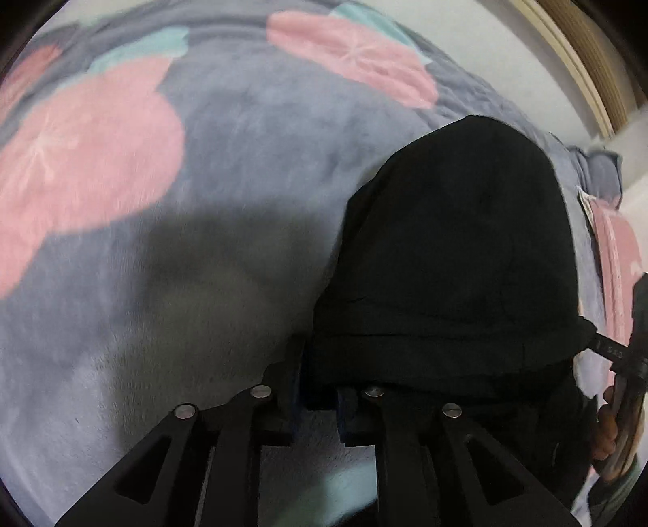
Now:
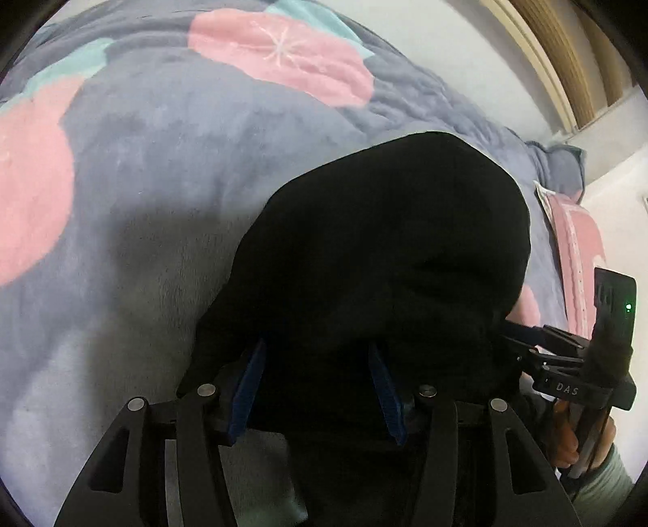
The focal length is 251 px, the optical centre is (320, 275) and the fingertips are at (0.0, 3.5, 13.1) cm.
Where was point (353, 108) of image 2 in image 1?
[425, 110]
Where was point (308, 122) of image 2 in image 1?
[395, 119]
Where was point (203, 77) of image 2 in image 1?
[301, 68]
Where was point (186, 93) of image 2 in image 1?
[291, 78]
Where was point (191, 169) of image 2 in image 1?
[308, 145]
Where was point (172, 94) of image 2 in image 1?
[279, 77]
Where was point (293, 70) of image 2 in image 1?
[369, 72]
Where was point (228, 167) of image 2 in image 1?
[340, 148]
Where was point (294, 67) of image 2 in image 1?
[369, 70]
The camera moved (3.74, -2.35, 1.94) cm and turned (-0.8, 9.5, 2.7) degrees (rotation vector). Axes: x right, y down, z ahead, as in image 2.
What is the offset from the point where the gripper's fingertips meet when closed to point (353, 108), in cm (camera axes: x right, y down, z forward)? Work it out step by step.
Same point in image 1: (425, 110)
Lens distortion: too large to triangulate
Depth ~ 20.6 cm
Right of the camera ~ 3.3 cm
Down from the camera ~ -16.5 cm
Offset = (right, down, depth) - fingertips = (3.3, -16.5, 20.6) - (0.0, 3.5, 13.1) = (3.3, -20.0, 7.5) cm
If I closed now, would that point be between the fingertips? no
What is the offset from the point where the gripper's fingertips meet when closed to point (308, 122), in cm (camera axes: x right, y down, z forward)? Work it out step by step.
Same point in image 1: (395, 119)
Lens distortion: too large to triangulate
Depth ~ 16.8 cm
Right of the camera ~ -0.9 cm
Down from the camera ~ -11.8 cm
Offset = (right, down, depth) - fingertips = (-0.9, -11.8, 16.8) - (0.0, 3.5, 13.1) = (-0.9, -15.3, 3.7) cm
If I closed now, would that point be between the fingertips? no
